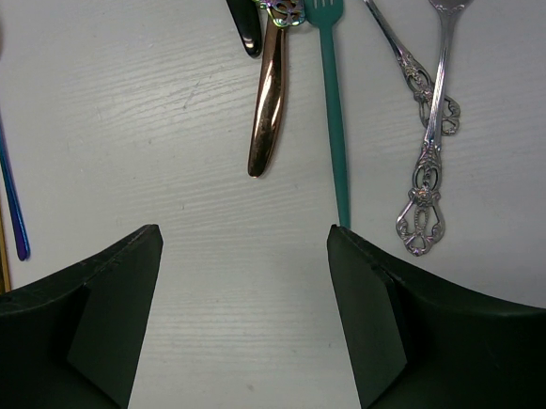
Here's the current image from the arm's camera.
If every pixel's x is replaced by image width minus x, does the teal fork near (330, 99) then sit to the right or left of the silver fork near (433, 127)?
Right

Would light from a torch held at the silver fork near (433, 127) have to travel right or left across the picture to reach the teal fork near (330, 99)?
Left

